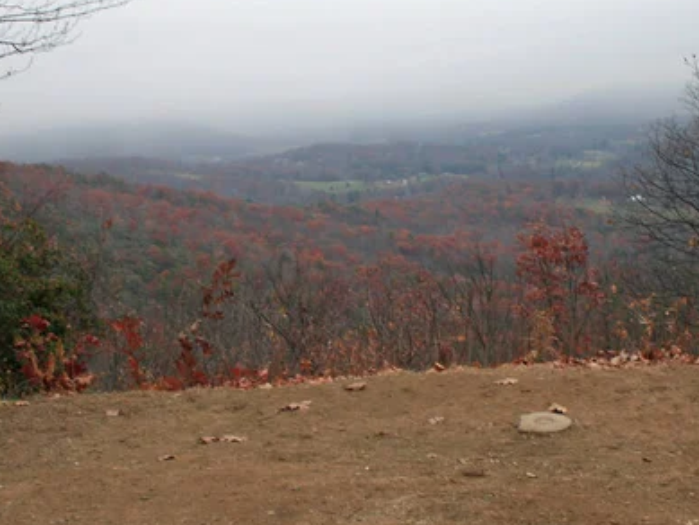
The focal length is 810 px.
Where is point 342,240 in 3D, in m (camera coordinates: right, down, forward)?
(-0.39, -1.15, 41.42)

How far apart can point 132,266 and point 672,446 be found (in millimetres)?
25138

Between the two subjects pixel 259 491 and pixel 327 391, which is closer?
pixel 259 491

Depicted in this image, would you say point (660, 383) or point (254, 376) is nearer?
point (660, 383)

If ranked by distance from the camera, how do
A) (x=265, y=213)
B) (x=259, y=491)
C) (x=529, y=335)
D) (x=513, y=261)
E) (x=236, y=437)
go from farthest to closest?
(x=265, y=213) → (x=513, y=261) → (x=529, y=335) → (x=236, y=437) → (x=259, y=491)

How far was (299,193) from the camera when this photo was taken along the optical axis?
79648mm

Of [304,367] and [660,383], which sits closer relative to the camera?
[660,383]

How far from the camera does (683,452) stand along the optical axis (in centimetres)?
456

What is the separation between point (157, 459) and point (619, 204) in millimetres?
16972

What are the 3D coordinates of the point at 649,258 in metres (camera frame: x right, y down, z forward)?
(7.02, -0.11, 19.57)

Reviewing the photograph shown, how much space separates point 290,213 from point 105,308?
101 feet

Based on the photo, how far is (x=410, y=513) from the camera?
3.68 m

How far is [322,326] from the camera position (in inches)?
454

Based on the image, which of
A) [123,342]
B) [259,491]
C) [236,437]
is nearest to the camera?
[259,491]

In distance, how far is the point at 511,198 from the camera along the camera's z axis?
171 ft

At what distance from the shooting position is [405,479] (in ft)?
13.7

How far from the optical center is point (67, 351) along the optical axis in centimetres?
973

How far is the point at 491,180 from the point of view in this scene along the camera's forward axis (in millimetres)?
68624

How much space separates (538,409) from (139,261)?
25.3 meters

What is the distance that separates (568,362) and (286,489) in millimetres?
3461

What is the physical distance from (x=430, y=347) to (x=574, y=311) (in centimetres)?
255

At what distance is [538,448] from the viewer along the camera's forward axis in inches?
183

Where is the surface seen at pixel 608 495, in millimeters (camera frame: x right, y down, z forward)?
(1191, 1075, 3867)
